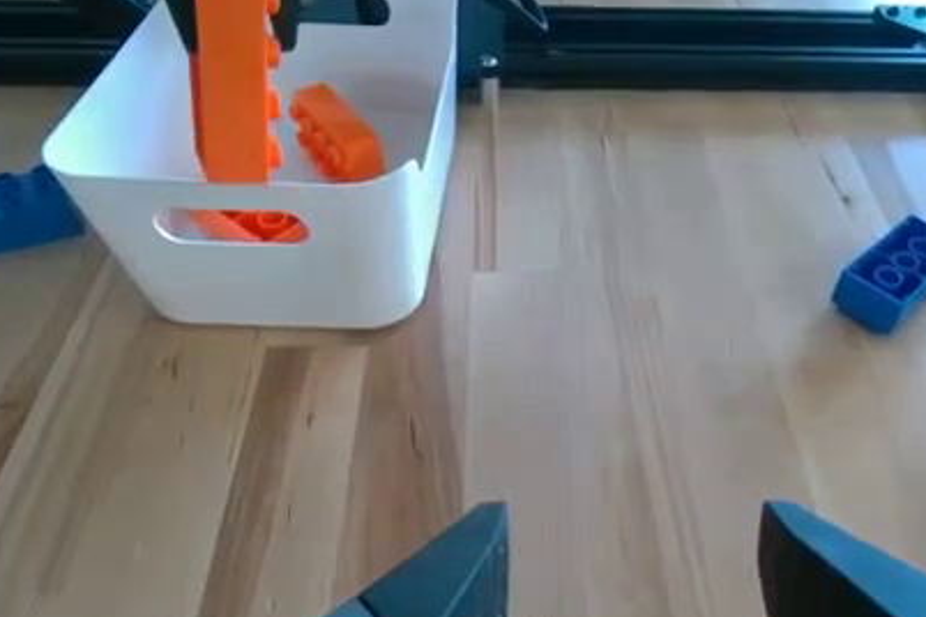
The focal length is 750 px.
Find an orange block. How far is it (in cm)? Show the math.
Location: (339, 141)
Edge pixels: (311, 155), (358, 118)
Apparent size = √((358 - 311)² + (155 - 118)²) = 60 px
Real size ≈ 3.2 cm
Depth = focal length · real size / apparent size = 750 · 3.2 / 60 = 40.0 cm
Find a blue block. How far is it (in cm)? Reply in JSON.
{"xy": [1, 215], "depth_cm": 35.0}
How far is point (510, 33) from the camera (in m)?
0.476
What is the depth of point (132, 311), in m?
0.339
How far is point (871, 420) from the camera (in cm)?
32.3
